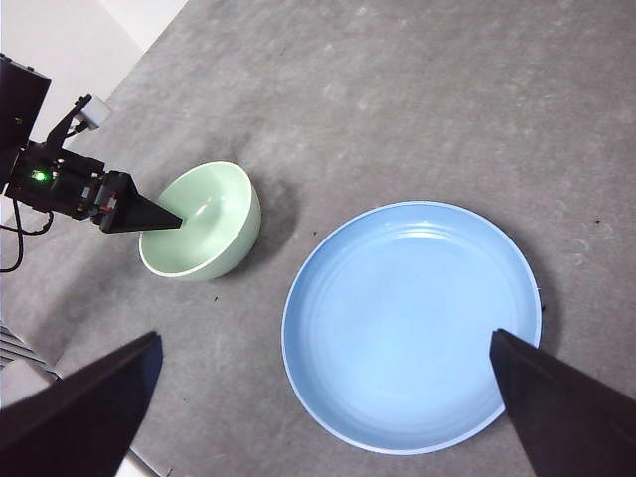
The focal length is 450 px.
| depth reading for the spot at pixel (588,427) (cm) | 8.2 |
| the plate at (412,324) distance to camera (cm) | 35.1 |
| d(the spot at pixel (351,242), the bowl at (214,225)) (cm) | 17.8 |
